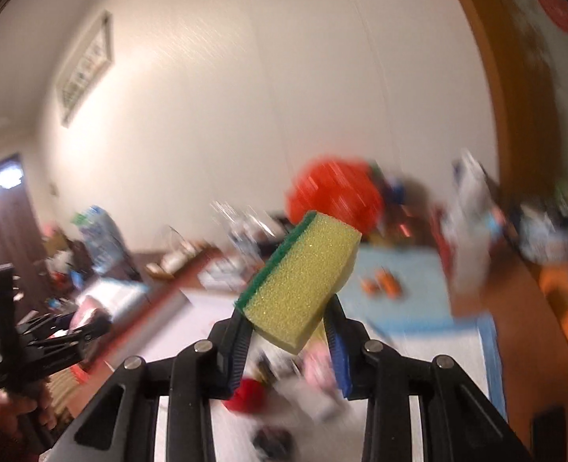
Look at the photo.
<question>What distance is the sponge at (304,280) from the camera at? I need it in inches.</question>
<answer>~4.4 in.</answer>
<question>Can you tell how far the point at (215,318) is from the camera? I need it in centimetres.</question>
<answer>~53.9 cm.</answer>
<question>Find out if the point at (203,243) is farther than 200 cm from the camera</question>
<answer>No.</answer>
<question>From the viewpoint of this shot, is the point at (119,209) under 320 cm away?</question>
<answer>Yes.</answer>
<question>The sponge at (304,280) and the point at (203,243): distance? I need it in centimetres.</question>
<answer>~114.9 cm.</answer>
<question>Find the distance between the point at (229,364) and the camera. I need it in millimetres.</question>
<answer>~74 mm.</answer>
